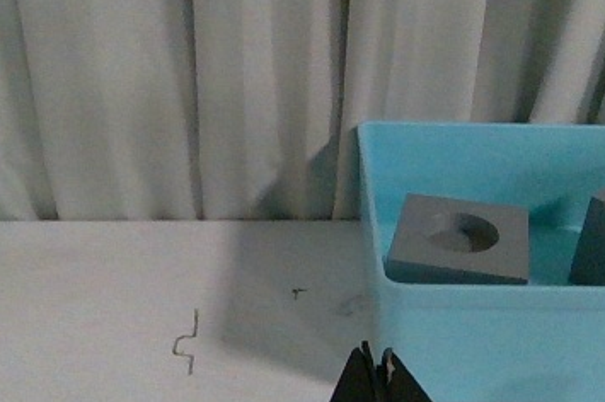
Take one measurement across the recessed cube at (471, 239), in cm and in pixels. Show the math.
Actual span ≈ 9.0 cm
Edges: (395, 238), (528, 241)
Span in the image = sqrt((528 - 395)^2 + (241 - 238)^2) = 133 px
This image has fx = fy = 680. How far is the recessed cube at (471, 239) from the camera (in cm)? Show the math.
Depth = focal length * actual span / span in the image = 680 * 9.0 / 133 = 46.0 cm
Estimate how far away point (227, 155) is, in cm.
59.7
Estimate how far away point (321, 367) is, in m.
0.477
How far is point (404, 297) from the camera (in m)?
0.390
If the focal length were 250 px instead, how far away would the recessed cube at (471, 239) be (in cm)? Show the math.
Depth = focal length * actual span / span in the image = 250 * 9.0 / 133 = 16.9 cm
